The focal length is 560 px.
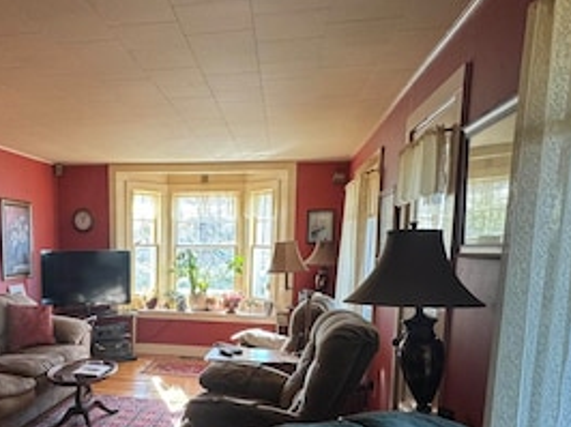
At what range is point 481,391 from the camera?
211cm

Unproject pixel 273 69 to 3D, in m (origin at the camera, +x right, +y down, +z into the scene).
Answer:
(-0.12, -0.76, 3.41)

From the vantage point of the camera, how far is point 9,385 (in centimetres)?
335

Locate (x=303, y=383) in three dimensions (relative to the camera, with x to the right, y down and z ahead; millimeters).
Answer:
(85, 932, 2992)

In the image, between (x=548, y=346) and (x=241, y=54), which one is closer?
(x=548, y=346)

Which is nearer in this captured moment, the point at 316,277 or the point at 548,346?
the point at 548,346

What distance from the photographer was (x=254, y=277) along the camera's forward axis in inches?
280

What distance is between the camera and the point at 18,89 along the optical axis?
342 centimetres

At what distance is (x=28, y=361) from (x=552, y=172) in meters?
3.71

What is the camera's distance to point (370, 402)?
423 cm

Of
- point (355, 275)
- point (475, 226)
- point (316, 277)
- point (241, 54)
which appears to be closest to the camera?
point (475, 226)

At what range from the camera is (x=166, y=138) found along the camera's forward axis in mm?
5188

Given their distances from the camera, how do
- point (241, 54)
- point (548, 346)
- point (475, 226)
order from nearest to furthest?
point (548, 346)
point (475, 226)
point (241, 54)

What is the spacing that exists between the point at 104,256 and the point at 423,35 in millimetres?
4456

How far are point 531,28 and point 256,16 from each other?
46.8 inches

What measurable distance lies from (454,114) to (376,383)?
212cm

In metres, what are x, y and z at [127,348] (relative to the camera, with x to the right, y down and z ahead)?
(-1.88, 1.61, 6.22)

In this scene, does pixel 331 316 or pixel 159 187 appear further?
pixel 159 187

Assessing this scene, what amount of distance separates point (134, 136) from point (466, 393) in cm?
374

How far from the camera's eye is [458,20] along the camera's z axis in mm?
2889

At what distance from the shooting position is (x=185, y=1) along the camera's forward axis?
2.44m

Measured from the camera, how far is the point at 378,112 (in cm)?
462

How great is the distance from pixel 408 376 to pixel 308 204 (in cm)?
473
